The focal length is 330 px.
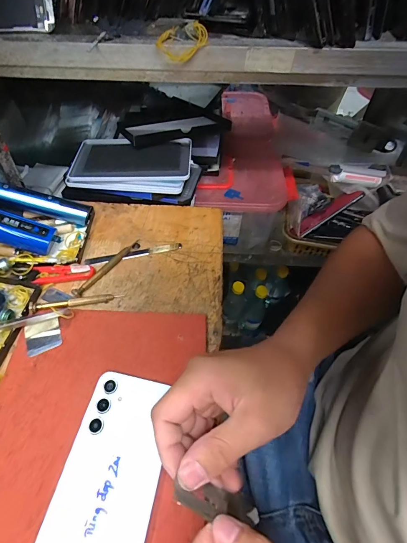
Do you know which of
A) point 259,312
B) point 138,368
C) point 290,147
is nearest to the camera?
point 138,368

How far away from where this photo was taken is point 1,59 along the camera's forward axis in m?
0.309

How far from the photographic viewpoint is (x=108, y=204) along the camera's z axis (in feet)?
1.561

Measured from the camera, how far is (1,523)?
0.910ft

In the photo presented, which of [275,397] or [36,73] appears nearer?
[275,397]

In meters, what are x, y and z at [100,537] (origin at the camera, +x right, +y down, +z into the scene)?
(-0.076, 0.188, 0.269)

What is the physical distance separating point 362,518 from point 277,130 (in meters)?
0.599

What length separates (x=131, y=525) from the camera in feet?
0.906

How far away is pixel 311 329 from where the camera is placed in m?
0.294

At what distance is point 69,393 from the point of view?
328 mm

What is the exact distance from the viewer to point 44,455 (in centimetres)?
30.0

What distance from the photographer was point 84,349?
1.152 feet

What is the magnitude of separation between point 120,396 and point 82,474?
0.061 meters

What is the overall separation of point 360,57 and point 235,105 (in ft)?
1.294

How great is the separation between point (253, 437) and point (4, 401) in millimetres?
235

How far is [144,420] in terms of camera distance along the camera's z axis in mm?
311

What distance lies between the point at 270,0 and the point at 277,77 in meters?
0.071

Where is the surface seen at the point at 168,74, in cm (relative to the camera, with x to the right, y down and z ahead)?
(-3.8, -21.4, 32.2)

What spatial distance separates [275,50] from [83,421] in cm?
39.4

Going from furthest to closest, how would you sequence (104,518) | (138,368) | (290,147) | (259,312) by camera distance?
(259,312)
(290,147)
(138,368)
(104,518)

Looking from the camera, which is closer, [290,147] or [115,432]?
[115,432]

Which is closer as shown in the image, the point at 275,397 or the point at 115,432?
the point at 275,397

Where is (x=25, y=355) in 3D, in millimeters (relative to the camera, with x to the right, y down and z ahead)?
(-184, 82, 346)
